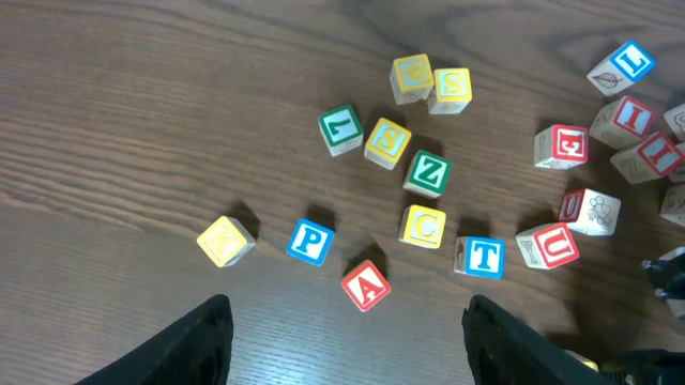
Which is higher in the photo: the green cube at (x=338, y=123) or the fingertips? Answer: the green cube at (x=338, y=123)
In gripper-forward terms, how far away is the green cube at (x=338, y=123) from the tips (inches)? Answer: 9
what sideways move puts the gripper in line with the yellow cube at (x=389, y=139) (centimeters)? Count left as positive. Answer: -4
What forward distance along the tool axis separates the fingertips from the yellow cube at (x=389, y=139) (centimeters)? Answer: 21
